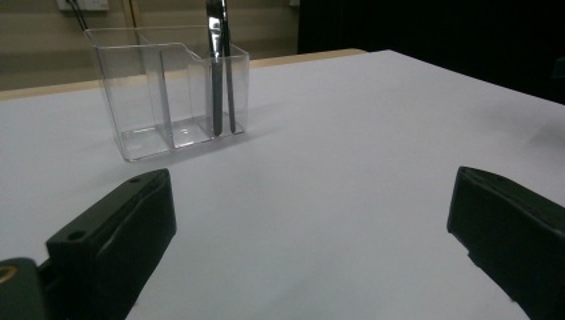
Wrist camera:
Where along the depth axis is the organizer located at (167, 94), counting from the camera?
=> 24.7 cm.
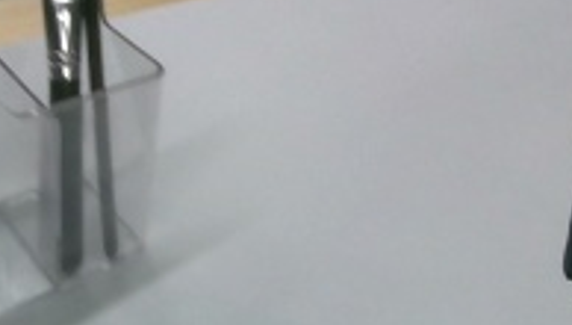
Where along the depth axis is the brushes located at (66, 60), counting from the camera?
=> 22.6 cm.
